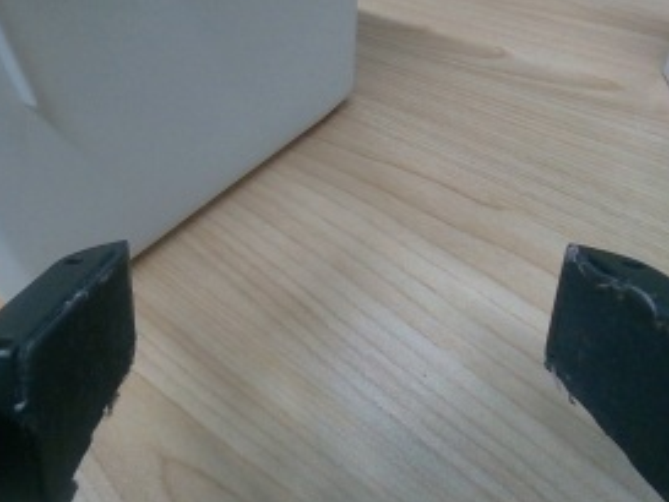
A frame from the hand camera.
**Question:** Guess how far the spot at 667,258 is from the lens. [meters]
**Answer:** 0.168 meters.

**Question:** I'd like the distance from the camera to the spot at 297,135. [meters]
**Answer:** 0.213 meters.

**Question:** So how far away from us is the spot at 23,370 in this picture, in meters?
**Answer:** 0.058 meters.

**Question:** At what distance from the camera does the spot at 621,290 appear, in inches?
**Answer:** 3.2 inches.

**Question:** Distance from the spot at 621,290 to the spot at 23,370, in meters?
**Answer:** 0.081 meters.

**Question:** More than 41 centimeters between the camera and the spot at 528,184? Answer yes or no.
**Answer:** No.

